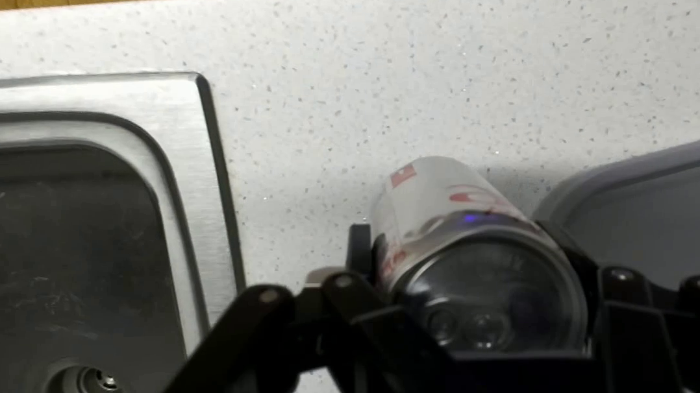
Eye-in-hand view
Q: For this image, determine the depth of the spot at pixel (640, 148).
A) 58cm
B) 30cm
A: B) 30cm
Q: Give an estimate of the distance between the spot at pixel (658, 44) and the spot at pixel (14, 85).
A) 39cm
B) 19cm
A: A) 39cm
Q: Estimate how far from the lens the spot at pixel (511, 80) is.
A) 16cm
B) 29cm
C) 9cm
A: B) 29cm
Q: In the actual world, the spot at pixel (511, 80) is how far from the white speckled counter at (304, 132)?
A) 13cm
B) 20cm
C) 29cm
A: A) 13cm
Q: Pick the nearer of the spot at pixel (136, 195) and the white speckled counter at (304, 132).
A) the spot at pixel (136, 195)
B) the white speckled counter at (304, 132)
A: B) the white speckled counter at (304, 132)
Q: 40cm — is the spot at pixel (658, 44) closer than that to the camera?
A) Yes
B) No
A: A) Yes
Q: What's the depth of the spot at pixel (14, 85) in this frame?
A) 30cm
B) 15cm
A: A) 30cm
